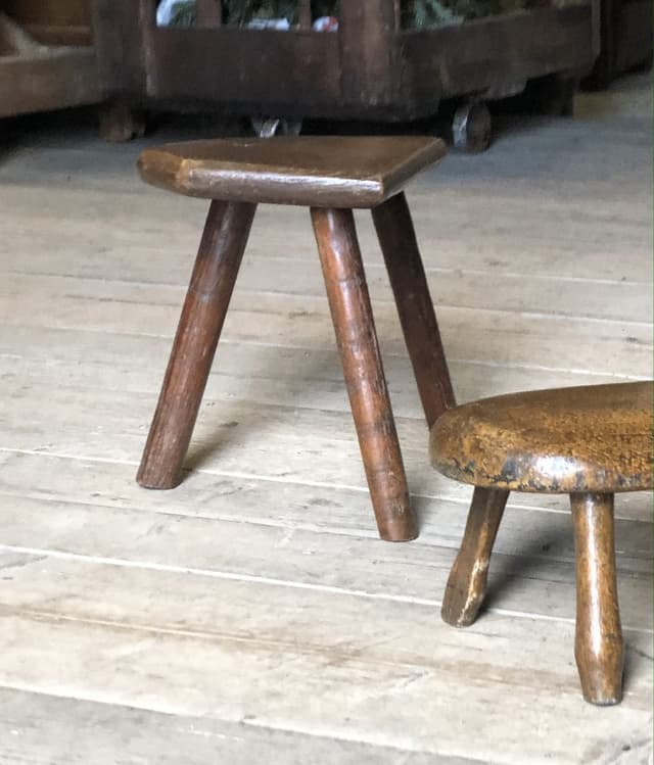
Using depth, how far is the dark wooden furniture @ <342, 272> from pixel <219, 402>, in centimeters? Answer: 43.0 centimeters
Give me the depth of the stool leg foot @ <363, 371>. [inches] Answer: 69.4 inches
